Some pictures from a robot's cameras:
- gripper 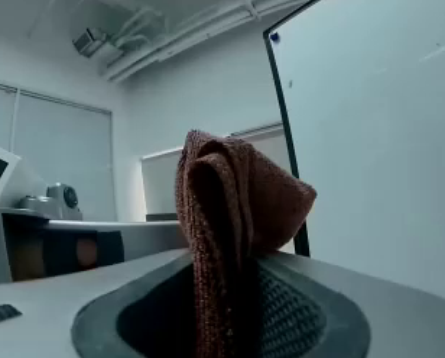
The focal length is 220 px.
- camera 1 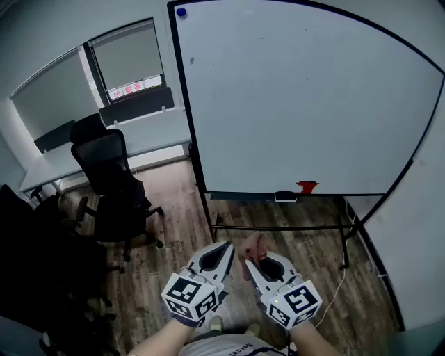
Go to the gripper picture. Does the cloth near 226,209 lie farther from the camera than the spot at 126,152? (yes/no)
no

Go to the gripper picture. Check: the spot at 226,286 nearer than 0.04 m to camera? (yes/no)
no

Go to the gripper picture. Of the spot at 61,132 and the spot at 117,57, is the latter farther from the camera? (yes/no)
yes

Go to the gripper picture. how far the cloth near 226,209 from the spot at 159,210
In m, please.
roughly 2.88 m

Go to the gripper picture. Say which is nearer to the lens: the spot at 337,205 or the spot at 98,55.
the spot at 337,205

